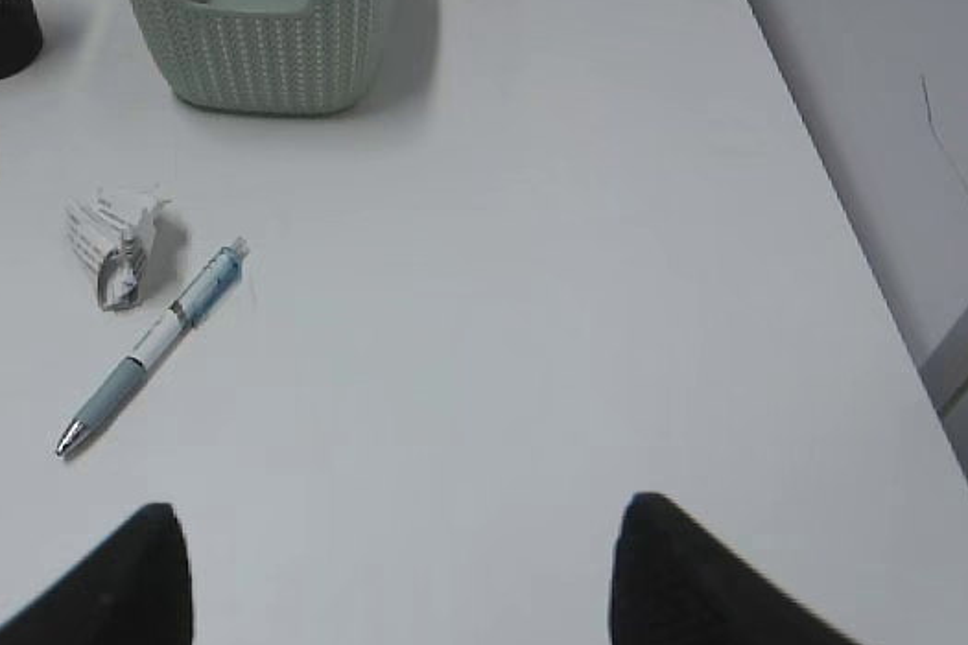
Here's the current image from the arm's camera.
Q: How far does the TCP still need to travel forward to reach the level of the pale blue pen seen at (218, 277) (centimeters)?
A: 33.4 centimetres along the approach axis.
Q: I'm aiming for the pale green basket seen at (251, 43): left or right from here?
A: The answer is left.
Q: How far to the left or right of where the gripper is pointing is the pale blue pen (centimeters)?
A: Roughly 8.8 centimetres to the left for the pale blue pen.
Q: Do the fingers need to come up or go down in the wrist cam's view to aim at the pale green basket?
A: Shift up, then it points at the pale green basket.
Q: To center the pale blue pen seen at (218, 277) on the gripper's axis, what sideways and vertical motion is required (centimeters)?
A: To center the pale blue pen seen at (218, 277) on the tool axis, the gripper moves 8.8 centimetres to the left and 6.5 centimetres down.
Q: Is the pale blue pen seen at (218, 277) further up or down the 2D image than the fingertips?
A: The pale blue pen seen at (218, 277) is further up in the 2D image.
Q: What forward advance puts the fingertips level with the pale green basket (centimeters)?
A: The pale green basket: 42.6 centimetres.
